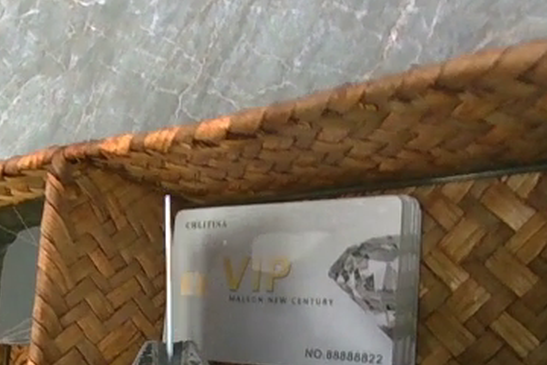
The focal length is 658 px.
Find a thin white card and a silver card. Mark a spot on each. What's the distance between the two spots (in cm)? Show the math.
Thin white card: at (167, 270), depth ~ 23.5 cm
Silver card: at (298, 285), depth ~ 21.0 cm
Gap in the image plane ~ 4.2 cm
Depth gap = 23.5 - 21.0 = 2.5 cm
Total distance = sqrt(gap in the image plane**2 + depth gap**2) = sqrt(4.2**2 + 2.5**2) = 4.9 cm
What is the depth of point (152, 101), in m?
0.289
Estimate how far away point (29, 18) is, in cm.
35.6
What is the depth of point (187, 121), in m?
0.275
